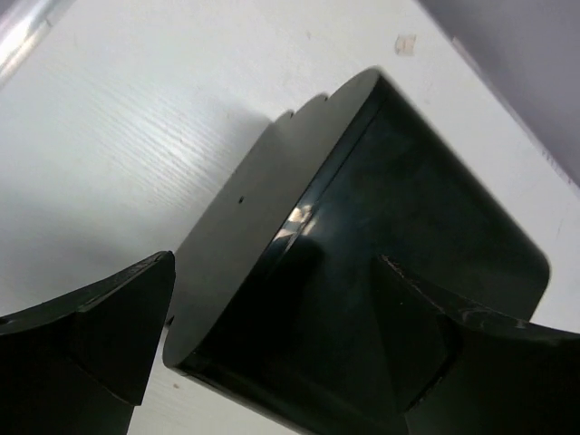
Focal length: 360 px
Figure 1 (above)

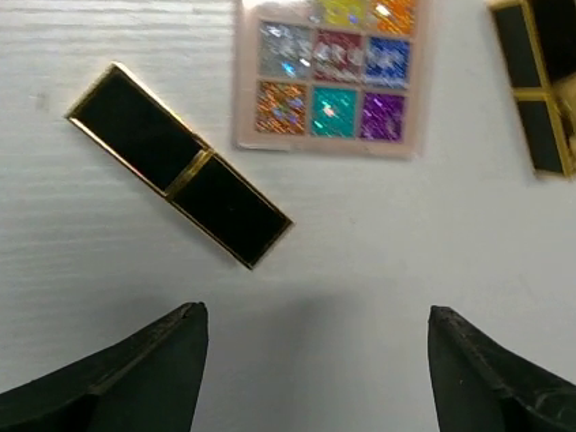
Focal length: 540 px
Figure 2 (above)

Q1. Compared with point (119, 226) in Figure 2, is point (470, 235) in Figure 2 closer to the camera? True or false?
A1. False

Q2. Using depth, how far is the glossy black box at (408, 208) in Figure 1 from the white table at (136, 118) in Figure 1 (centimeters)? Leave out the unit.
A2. 23.8

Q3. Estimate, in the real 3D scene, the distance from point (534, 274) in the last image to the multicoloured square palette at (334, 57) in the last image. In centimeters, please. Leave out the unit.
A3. 13.6

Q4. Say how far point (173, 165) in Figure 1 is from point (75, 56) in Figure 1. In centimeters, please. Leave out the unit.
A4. 11.3

